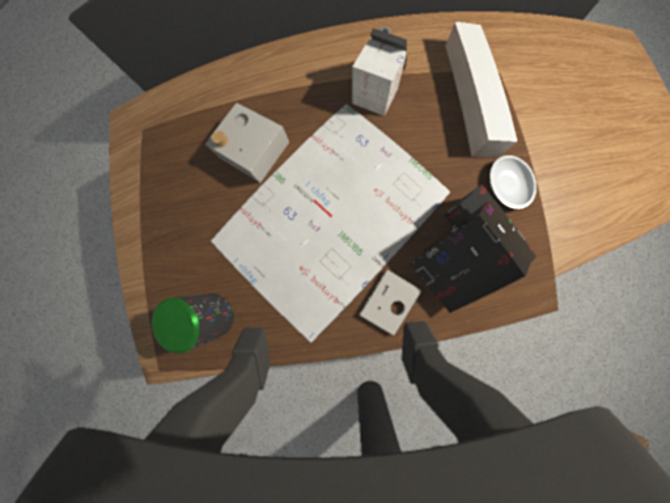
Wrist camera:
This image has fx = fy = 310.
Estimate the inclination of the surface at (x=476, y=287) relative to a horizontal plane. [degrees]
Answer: 54
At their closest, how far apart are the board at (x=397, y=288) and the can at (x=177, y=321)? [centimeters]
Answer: 18.1
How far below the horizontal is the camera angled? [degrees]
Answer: 85
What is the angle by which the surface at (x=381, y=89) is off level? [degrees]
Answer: 89
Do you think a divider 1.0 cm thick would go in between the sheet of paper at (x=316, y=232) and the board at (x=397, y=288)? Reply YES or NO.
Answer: NO
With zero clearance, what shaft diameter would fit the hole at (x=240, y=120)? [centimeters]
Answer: 2.4
